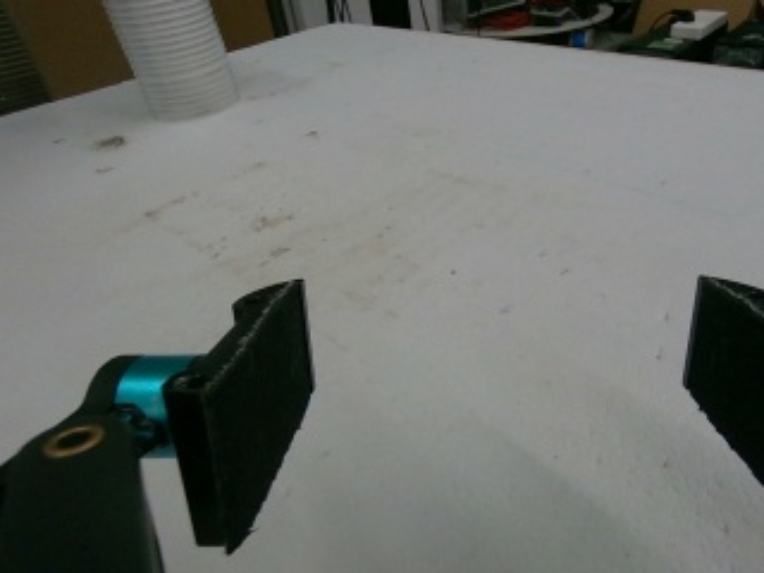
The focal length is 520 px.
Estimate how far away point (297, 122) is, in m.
0.37
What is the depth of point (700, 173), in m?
0.26
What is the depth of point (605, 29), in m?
2.10
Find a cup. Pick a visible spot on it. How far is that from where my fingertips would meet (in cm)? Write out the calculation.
Where the fingertips would meet: at (484, 316), depth ≈ 11.2 cm
Cup: at (175, 56), depth ≈ 37.3 cm
Forward = object depth - fingertip depth = 37.3 - 11.2 = 26.1 cm
Right of the fingertips ≈ -20.3 cm
Down from the fingertips ≈ -17.3 cm
Straight-line distance = √(forward² + right² + down²) = √(26.1² + (-20.3)² + (-17.3)²) = 37.3 cm
